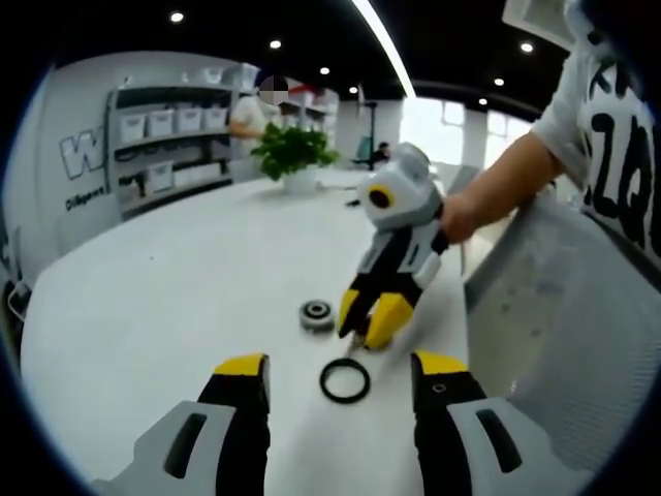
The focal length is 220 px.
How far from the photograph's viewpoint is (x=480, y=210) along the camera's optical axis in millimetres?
242

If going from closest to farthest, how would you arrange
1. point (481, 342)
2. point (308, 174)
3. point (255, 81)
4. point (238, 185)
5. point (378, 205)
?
point (378, 205), point (481, 342), point (308, 174), point (238, 185), point (255, 81)

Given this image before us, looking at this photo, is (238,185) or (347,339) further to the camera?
(238,185)

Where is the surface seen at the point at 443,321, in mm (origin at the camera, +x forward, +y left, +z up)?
(246, -135, -86)

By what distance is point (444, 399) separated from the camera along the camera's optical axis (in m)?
0.062

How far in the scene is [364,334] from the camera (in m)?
0.210

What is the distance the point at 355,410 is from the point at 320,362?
0.203 ft

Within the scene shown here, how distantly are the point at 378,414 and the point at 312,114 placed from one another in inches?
173.00

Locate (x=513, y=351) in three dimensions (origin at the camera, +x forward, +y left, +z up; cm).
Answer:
(18.0, -21.2, -11.7)

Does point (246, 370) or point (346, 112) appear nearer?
point (246, 370)

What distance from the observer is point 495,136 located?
3.488 metres

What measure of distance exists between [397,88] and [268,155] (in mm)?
5071

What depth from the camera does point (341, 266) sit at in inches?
14.42

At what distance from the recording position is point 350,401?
0.156 meters

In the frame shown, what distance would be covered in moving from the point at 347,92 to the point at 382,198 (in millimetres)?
5554

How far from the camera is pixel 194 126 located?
157.4cm

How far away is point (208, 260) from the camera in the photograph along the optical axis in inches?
14.33
